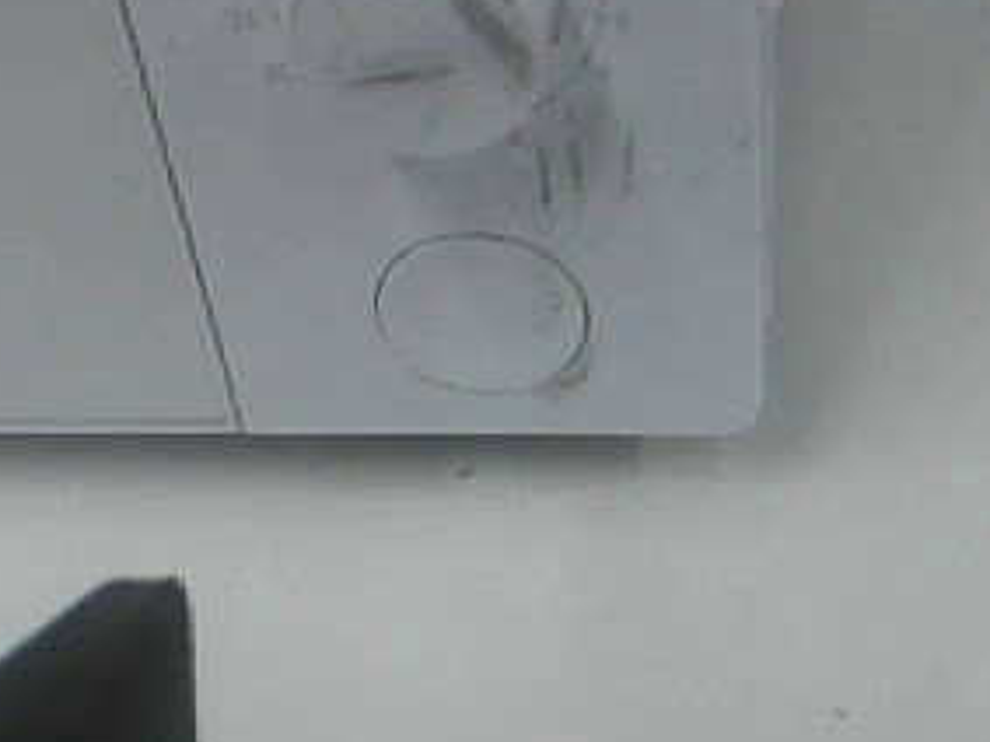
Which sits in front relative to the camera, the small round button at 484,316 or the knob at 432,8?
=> The knob.
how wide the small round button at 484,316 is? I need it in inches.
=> 1.4 inches.
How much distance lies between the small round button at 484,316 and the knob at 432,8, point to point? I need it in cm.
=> 7.2 centimetres.
